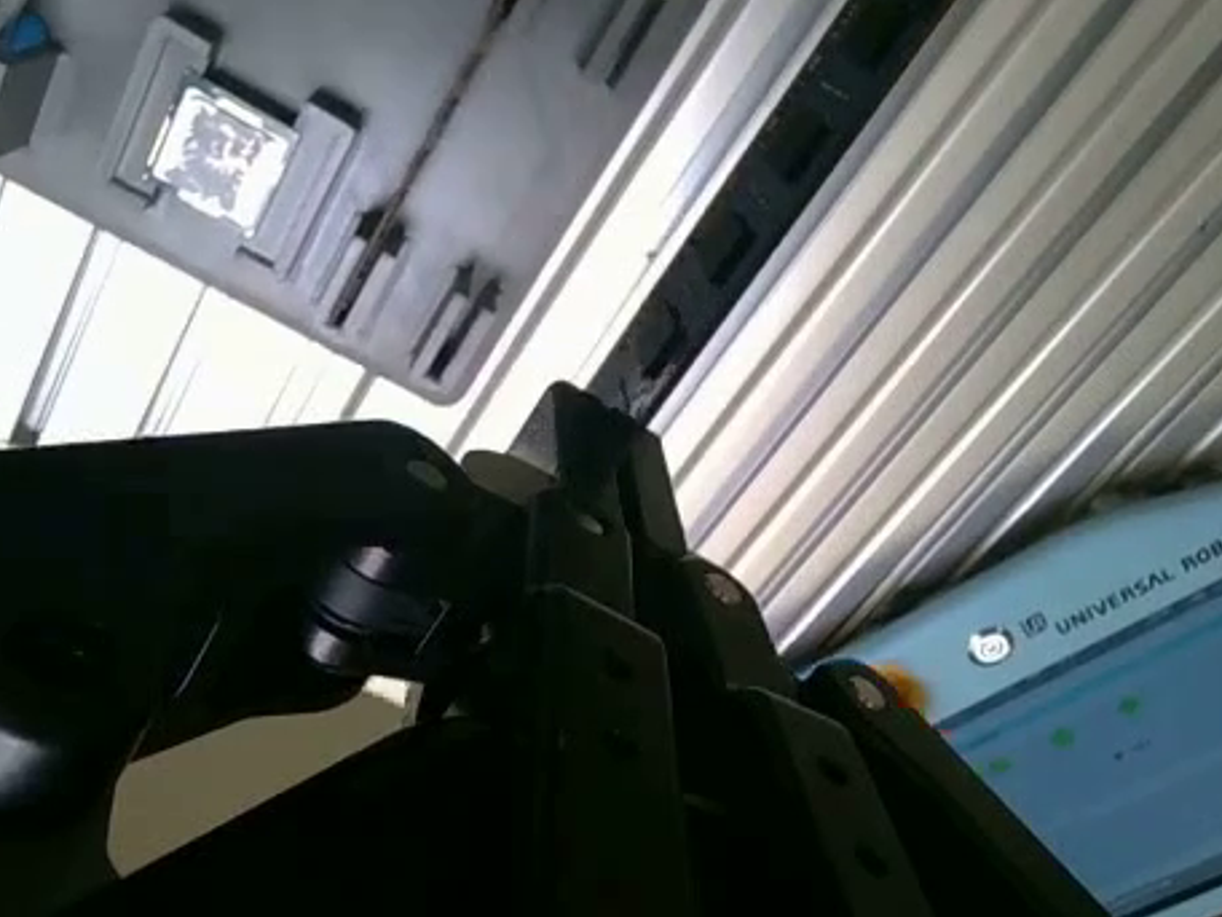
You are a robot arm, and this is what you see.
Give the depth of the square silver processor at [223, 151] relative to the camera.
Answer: 32.1 cm
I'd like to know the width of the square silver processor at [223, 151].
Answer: 3.7 cm
